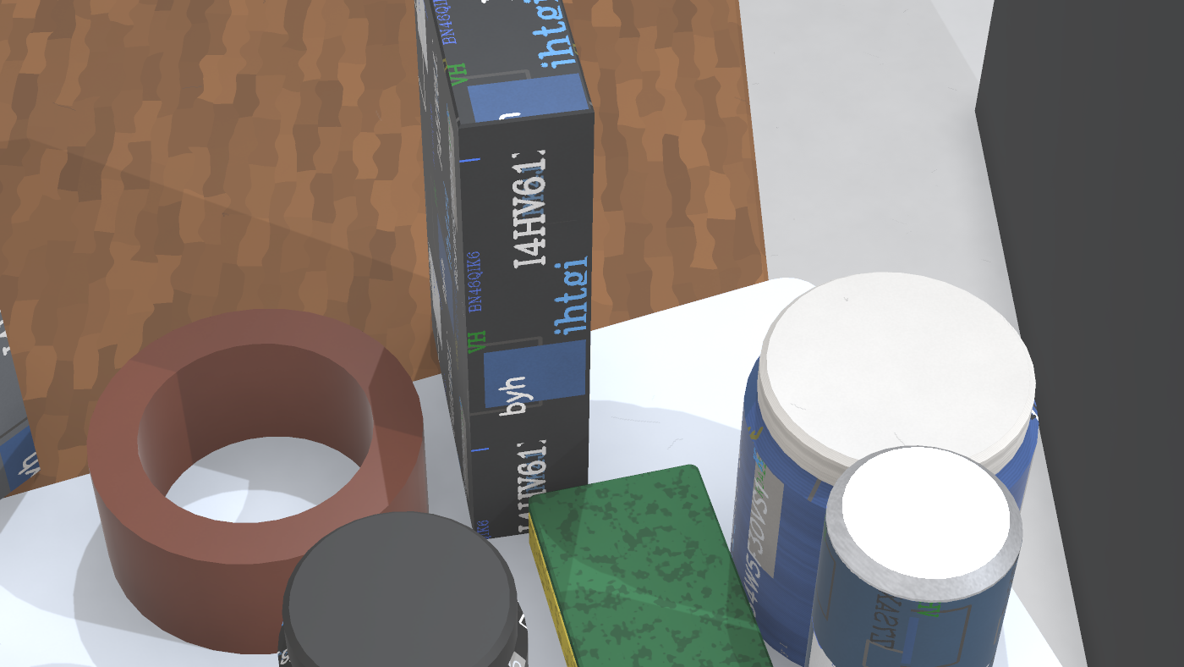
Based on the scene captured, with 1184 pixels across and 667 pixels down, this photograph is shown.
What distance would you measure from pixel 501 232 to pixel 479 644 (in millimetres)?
129

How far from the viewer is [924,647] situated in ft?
2.077

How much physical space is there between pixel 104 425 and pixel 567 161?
0.193 metres

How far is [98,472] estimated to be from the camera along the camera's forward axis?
2.456 feet

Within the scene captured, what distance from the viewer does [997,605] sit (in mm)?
633

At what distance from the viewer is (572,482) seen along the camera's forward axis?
0.778 meters

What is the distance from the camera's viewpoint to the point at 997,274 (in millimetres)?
2127

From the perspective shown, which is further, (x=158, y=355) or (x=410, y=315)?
(x=410, y=315)

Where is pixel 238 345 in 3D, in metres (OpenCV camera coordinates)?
(-0.118, 0.004, 0.786)

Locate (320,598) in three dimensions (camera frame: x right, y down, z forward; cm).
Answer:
(-7.3, 7.1, 63.1)

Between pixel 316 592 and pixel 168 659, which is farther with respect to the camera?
pixel 168 659

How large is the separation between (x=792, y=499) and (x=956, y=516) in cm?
7.8

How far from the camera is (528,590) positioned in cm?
77.9

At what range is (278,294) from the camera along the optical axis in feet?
2.850

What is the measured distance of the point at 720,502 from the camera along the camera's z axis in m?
0.805

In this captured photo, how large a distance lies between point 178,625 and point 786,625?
0.195m

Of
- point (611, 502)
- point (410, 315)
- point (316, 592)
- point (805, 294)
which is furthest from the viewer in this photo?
point (410, 315)

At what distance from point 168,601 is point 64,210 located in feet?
0.686

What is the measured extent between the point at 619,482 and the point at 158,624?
0.157 metres

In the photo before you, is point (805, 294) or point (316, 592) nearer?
point (316, 592)

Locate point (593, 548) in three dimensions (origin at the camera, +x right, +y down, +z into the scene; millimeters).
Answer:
(0, 69, 760)

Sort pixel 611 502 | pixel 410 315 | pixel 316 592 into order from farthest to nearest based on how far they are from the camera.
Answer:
pixel 410 315
pixel 611 502
pixel 316 592

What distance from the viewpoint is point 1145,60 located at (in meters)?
1.647
